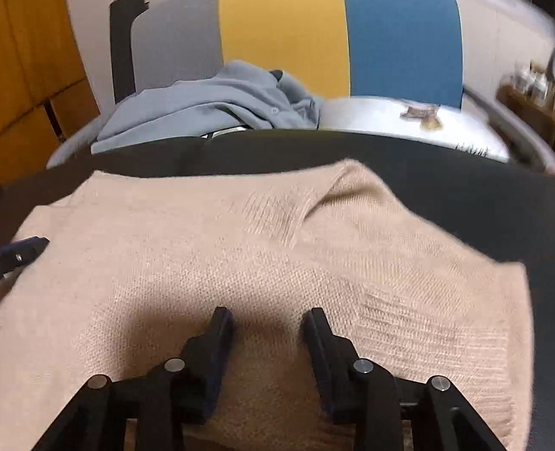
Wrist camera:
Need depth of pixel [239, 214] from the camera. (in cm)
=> approximately 16.5 centimeters
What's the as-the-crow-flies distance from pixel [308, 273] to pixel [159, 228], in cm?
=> approximately 10.2 centimeters
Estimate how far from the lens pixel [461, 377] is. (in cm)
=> approximately 9.0 centimeters
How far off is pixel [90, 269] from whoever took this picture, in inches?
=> approximately 5.8 inches
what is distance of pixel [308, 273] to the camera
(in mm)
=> approximately 138 millimeters
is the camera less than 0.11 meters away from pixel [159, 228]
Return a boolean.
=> false
